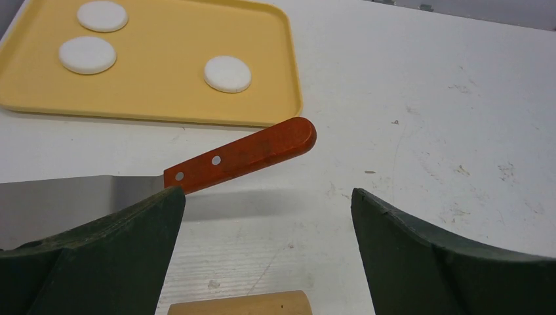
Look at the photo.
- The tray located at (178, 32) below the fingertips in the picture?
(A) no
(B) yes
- (A) no
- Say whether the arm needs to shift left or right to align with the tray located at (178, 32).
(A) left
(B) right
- (A) left
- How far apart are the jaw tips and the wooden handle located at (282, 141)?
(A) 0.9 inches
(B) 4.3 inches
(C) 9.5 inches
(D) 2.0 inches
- (D) 2.0 inches
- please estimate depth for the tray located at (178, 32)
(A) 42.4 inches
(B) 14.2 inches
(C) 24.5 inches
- (B) 14.2 inches
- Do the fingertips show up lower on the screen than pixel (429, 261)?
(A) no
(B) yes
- (A) no
